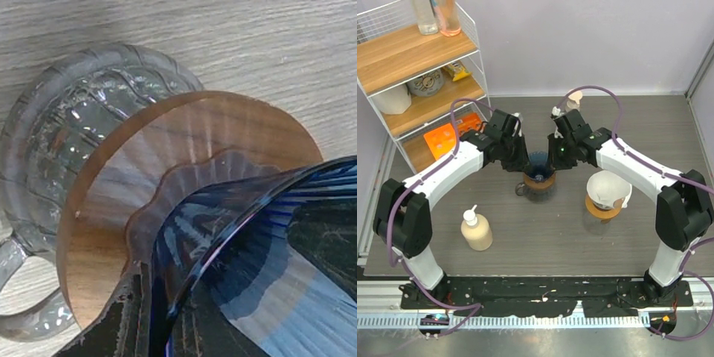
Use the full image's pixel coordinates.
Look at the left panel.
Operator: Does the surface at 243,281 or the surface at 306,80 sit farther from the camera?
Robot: the surface at 306,80
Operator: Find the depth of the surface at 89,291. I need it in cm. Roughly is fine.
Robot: 16 centimetres
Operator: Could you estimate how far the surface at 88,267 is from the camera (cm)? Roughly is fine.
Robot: 16 centimetres
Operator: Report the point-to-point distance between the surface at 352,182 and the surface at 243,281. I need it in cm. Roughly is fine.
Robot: 5 centimetres
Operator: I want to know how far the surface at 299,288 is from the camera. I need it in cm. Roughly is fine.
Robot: 16 centimetres
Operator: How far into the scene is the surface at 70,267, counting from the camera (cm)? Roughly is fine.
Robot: 16 centimetres
